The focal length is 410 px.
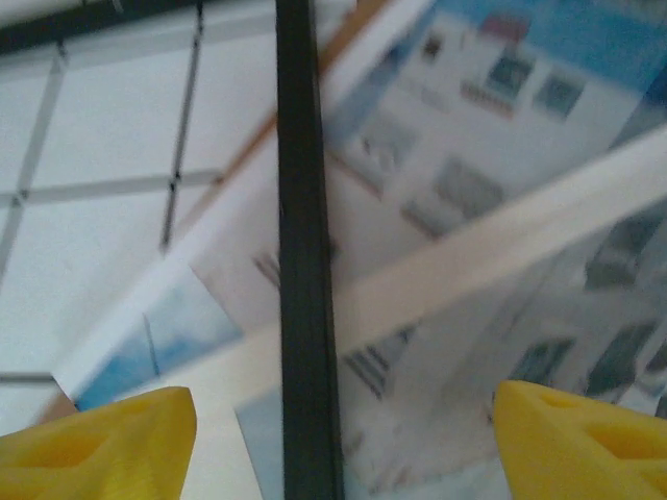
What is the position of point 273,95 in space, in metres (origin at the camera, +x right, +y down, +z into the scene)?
(-0.032, -0.084, 0.218)

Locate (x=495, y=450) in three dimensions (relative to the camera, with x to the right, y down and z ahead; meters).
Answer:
(0.057, 0.068, 0.142)

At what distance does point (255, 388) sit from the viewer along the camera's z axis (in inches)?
6.59

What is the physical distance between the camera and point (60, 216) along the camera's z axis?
222mm

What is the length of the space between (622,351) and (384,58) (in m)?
0.168

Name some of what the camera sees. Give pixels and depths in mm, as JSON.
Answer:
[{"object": "bar", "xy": [304, 314], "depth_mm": 158}]

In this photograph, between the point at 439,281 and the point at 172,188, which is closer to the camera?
the point at 439,281

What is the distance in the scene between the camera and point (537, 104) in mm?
183

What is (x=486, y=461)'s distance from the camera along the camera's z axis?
0.466 feet

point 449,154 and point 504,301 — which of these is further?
point 449,154

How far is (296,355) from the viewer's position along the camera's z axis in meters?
0.153

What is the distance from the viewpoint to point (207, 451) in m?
0.163

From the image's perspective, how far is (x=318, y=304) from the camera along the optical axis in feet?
0.520

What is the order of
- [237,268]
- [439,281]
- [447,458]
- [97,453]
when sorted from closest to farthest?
1. [97,453]
2. [447,458]
3. [439,281]
4. [237,268]

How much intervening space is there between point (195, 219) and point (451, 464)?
15.4 centimetres

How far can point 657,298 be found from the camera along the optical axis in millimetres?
147

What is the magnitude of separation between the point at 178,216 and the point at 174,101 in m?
0.074

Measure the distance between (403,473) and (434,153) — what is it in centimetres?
13.2
